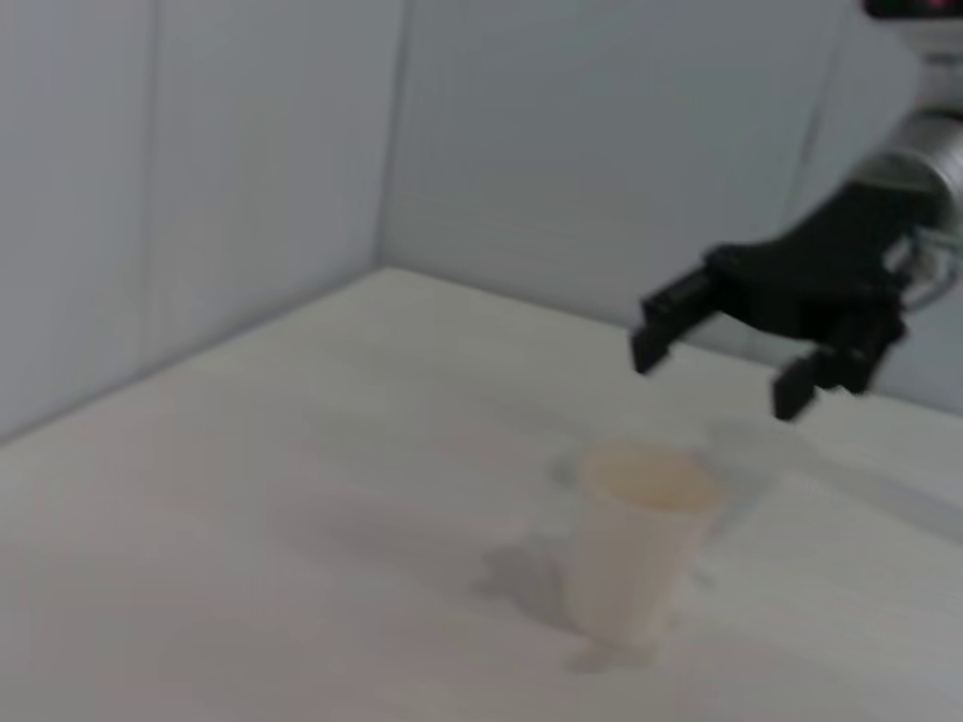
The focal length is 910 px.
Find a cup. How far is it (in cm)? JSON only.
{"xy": [640, 542], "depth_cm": 41.7}
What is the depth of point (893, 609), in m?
0.523
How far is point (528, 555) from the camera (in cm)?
50.8
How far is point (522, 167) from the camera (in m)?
0.889
